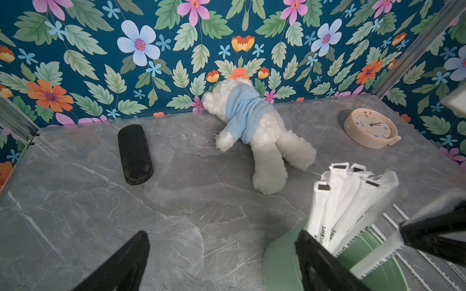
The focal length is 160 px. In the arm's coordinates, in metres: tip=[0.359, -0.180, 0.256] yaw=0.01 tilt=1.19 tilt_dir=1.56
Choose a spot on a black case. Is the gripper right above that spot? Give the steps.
Black case: pixel (135, 154)
Where the gripper would land: (214, 277)
Error right in the picture ≈ -0.193 m
Error up in the picture ≈ 0.209 m
Picture right, in the arm's axes = (cos(yaw), sin(yaw)) = (cos(0.01), sin(0.01)) = (1.000, 0.010)
Picture up, in the arm's axes = (-sin(yaw), cos(yaw)) = (-0.010, 1.000)
Move = error right × picture right + error up × picture up = -0.193 × (1.000, 0.010) + 0.209 × (-0.010, 1.000) = (-0.195, 0.207) m
Target = tip + move = (0.359, -0.180) + (-0.195, 0.207) = (0.164, 0.027) m
Distance to move = √((-0.195)² + 0.207²) = 0.284 m
Lined up (within 0.02 m)? 0.284 ≥ 0.02, so no
